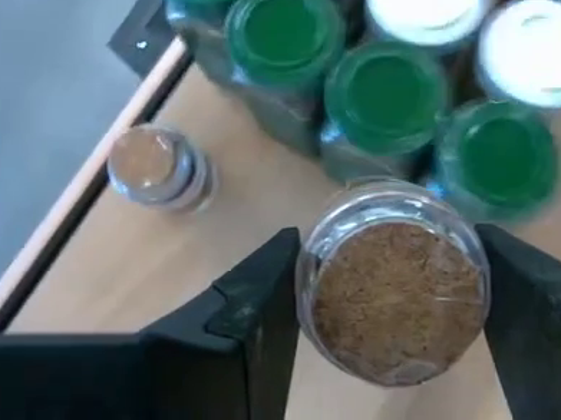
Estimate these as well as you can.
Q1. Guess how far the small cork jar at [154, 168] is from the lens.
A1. ~20.7 cm

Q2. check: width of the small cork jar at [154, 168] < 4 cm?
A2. Nope

